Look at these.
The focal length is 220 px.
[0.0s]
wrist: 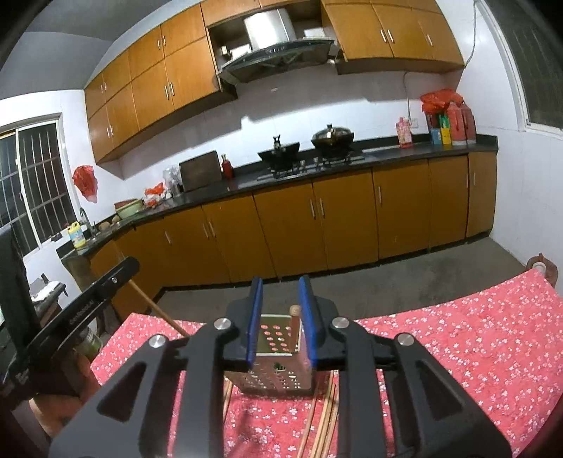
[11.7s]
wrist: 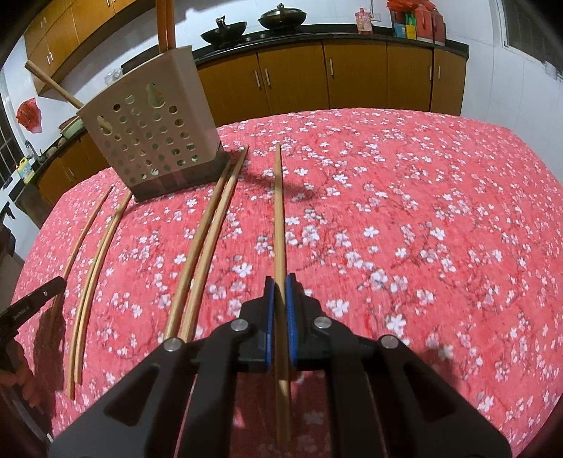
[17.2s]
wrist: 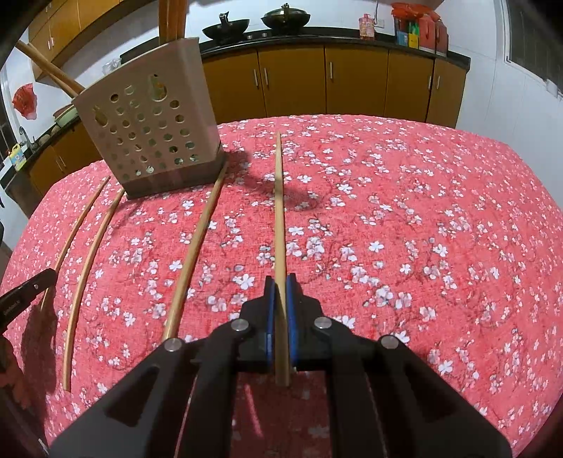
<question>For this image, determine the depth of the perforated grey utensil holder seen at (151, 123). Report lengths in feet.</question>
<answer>~0.5 ft</answer>
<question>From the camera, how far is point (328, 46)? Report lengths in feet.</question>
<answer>~2.9 ft</answer>
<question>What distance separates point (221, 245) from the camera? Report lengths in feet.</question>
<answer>~0.5 ft</answer>
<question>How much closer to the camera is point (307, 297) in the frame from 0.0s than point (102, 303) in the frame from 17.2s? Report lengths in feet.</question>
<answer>0.1 ft</answer>
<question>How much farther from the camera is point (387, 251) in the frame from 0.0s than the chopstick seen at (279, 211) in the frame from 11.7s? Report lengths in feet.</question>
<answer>4.0 ft</answer>
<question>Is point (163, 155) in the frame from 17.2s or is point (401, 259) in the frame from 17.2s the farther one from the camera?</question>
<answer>point (163, 155) in the frame from 17.2s</answer>
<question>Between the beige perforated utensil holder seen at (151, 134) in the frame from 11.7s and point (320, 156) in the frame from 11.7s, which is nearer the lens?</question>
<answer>the beige perforated utensil holder seen at (151, 134) in the frame from 11.7s</answer>
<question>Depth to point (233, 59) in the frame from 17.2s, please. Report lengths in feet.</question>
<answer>~3.0 ft</answer>
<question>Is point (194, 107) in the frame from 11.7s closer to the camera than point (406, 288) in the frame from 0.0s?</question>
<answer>yes</answer>
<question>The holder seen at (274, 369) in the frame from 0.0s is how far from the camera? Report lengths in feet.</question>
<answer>~0.8 ft</answer>
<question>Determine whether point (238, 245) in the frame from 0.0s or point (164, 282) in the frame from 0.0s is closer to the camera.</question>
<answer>point (238, 245) in the frame from 0.0s</answer>
